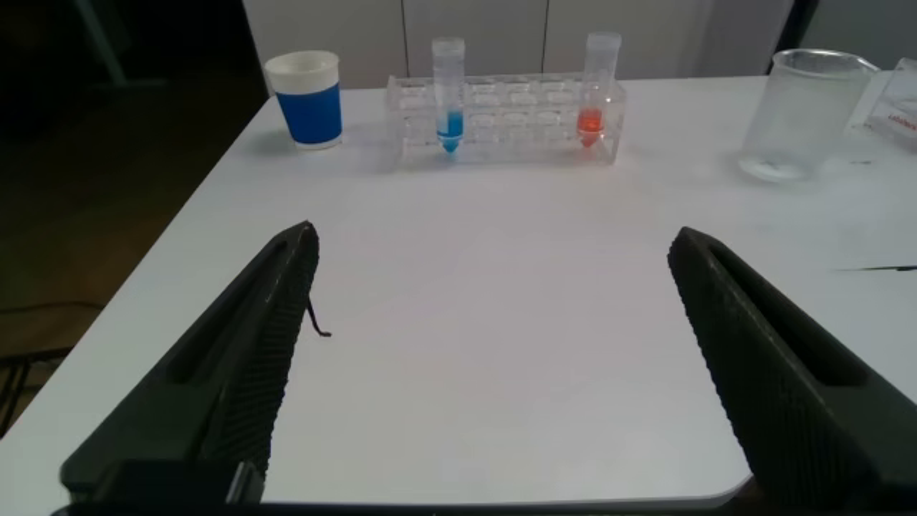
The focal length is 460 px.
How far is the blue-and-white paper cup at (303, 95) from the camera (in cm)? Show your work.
Physical size ≈ 10.7 cm
Edge pixels: (301, 52), (306, 148)
Apparent size = sqrt((306 - 301)^2 + (148 - 52)^2) = 96 px
Depth = focal length * physical size / apparent size = 460 * 10.7 / 96 = 51.3 cm
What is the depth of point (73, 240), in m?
1.679
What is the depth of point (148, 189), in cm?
192.5
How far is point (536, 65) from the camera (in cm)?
136.8
